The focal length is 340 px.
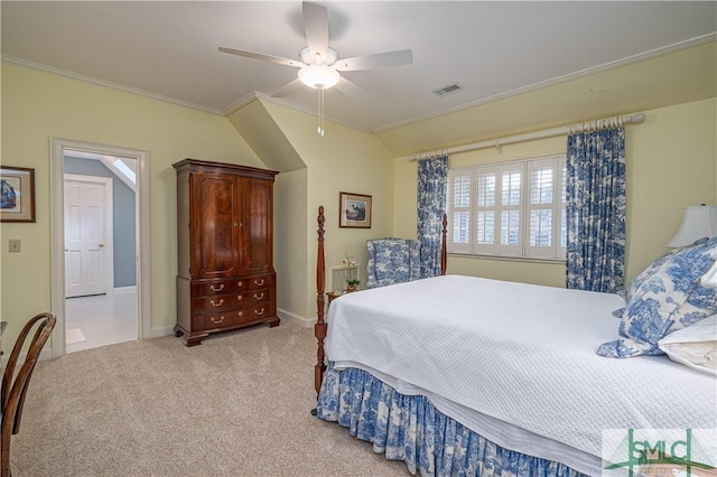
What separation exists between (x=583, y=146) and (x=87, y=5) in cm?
441

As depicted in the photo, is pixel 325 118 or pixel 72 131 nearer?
pixel 72 131

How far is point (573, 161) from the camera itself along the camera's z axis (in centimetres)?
369

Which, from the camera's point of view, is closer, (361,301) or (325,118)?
(361,301)

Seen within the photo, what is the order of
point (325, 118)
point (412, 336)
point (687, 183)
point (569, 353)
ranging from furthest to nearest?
point (325, 118)
point (687, 183)
point (412, 336)
point (569, 353)

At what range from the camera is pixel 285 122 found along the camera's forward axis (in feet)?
13.2

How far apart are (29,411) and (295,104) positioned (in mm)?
3555

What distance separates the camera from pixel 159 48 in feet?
9.12

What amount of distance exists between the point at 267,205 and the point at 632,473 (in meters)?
3.88

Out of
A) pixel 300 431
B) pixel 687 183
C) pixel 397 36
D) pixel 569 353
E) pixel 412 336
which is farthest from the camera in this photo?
pixel 687 183

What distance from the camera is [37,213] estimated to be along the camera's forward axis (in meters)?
3.15

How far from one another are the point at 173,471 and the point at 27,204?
2845 mm

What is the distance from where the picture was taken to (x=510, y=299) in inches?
88.6

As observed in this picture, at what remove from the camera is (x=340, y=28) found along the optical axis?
2.45 metres

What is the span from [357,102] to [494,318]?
3.00 m

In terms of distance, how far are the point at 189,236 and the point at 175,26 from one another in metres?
2.00

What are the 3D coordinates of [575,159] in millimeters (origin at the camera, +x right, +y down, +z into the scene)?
(2316, -844, 3674)

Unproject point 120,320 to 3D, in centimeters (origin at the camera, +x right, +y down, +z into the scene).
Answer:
(-320, 111, 463)

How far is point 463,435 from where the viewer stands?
63.0 inches

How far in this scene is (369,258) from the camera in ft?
15.9

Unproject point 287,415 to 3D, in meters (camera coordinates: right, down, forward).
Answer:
(-0.47, 1.18, 2.28)

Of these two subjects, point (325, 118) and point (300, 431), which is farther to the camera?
point (325, 118)

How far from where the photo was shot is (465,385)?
155cm
